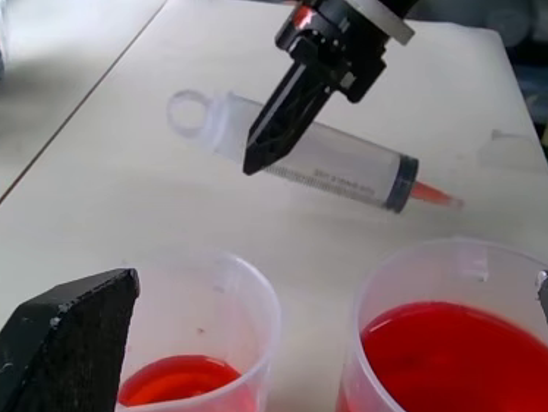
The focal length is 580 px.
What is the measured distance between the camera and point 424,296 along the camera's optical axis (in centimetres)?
22.4

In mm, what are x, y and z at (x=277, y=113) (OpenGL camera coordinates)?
(2, 48, -310)

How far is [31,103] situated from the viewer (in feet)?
1.55

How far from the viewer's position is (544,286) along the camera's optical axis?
98 mm

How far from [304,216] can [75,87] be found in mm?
246

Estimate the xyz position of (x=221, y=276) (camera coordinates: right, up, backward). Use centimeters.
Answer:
(-2.1, -2.8, -22.8)

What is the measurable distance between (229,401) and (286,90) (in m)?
0.17

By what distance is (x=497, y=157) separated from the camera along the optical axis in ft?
1.53

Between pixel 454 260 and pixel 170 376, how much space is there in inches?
5.11

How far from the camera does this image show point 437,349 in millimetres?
227

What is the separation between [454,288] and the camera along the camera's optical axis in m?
0.22

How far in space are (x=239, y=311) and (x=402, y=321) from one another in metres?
0.06

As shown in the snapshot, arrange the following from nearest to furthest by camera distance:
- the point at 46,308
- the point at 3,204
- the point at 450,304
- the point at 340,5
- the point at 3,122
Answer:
the point at 46,308, the point at 450,304, the point at 340,5, the point at 3,204, the point at 3,122

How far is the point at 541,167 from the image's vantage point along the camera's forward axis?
46.1 centimetres

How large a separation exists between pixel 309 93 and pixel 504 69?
38.1 cm

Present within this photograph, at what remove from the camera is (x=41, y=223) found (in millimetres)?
361

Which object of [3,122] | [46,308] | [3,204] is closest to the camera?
[46,308]

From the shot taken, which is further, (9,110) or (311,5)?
(9,110)

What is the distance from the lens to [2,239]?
34.6 cm

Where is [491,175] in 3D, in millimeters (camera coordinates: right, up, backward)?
(166, 23, -443)

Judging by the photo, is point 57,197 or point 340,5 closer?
point 340,5

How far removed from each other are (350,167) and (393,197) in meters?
0.03

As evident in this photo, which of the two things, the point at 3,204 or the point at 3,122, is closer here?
the point at 3,204
